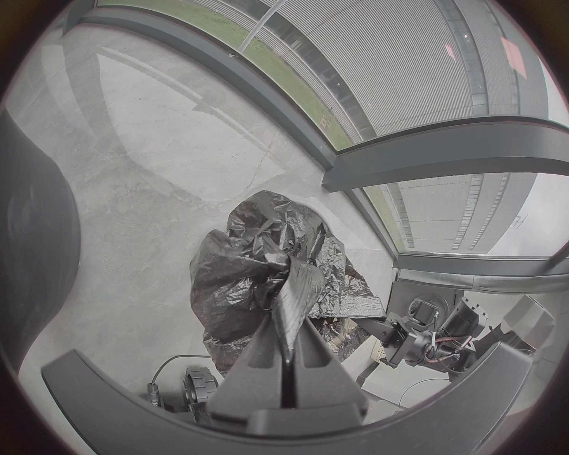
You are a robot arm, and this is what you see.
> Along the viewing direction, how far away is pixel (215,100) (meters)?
0.318m.
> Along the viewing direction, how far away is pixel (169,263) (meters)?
0.289m.
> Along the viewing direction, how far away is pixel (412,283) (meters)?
1.323m.
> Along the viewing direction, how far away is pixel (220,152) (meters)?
0.349m.
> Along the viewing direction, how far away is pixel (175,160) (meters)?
0.285m.
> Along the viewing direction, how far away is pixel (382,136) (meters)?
0.439m.
